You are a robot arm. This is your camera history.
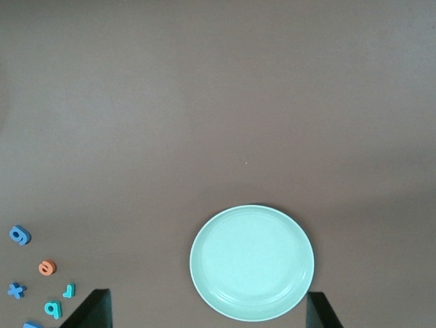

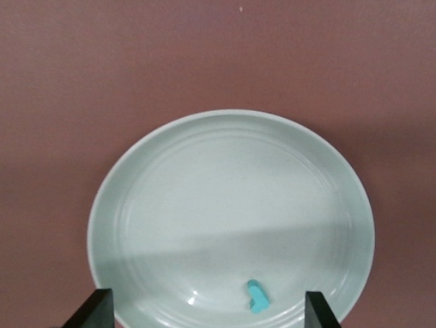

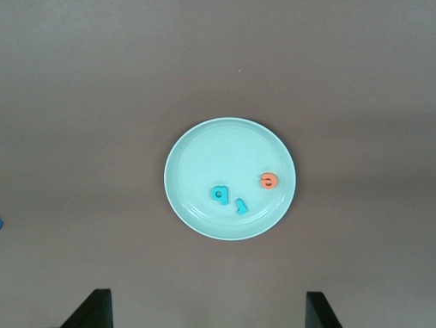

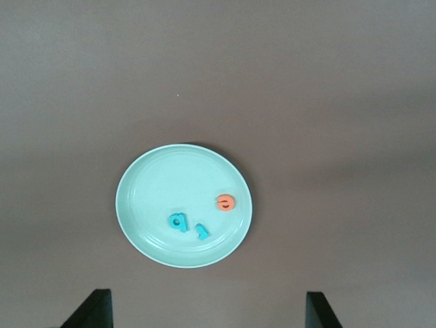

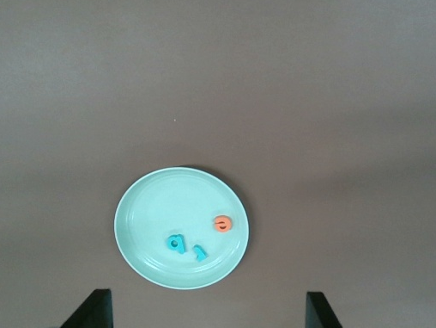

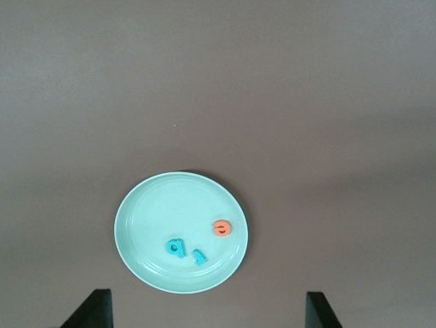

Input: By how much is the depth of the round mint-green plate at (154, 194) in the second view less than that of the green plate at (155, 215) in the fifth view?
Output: 266mm.
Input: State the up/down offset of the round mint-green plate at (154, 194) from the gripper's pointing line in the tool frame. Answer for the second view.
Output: Up 39mm.
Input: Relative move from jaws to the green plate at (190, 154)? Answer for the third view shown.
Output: Left 52mm; up 55mm; forward 352mm.
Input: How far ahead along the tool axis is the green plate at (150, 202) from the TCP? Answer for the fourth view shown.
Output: About 339mm.
